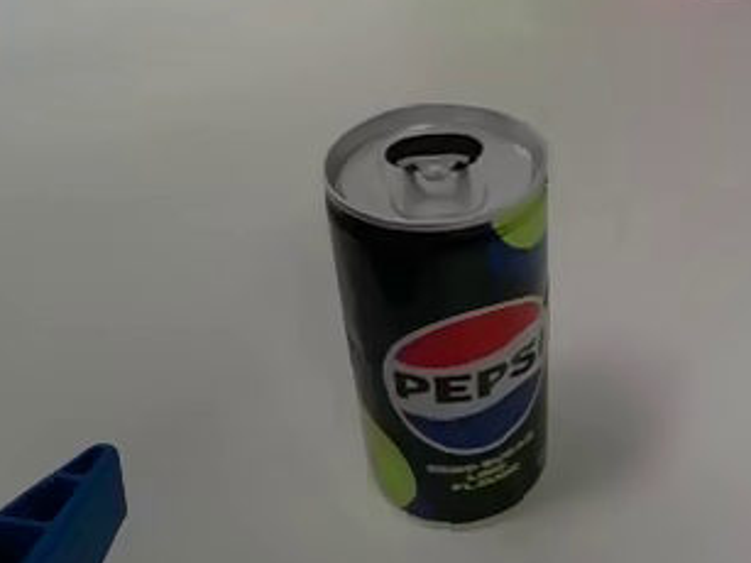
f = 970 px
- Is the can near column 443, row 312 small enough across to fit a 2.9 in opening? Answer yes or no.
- Yes.
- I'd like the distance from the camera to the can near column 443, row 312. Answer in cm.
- 21.7 cm.
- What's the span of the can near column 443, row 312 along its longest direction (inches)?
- 4.4 in.
